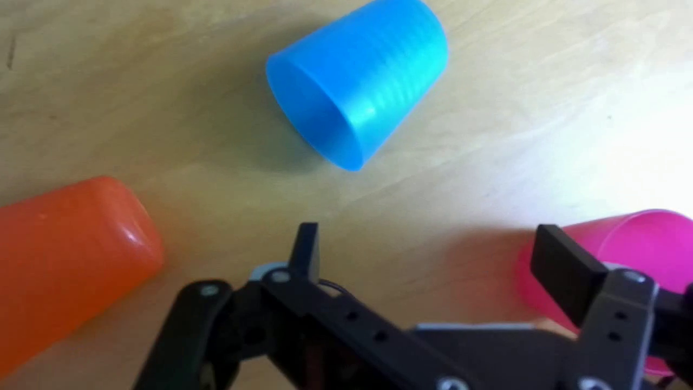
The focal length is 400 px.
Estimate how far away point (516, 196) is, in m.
0.271
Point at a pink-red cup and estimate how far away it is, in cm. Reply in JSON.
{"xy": [641, 241], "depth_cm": 22.0}
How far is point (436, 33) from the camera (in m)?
0.215
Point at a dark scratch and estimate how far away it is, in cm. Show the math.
Position in the image: (13, 38)
Edges: (8, 68), (15, 33)
Span in pixels = sqrt((15 - 8)^2 + (68 - 33)^2) = 36 px
Actual span ≈ 2.2 cm
Depth = focal length * actual span / span in pixels = 400 * 2.2 / 36 = 24.4 cm
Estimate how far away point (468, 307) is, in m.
0.261
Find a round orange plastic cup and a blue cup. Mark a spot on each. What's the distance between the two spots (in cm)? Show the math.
Round orange plastic cup: pixel (80, 240), depth ≈ 17.7 cm
Blue cup: pixel (352, 76), depth ≈ 18.7 cm
Gap across the image ≈ 14.3 cm
Depth gap = 18.7 - 17.7 = 1.0 cm
Distance = sqrt(gap across the image^2 + depth gap^2) = sqrt(14.3^2 + 1.0^2) = 14.3 cm
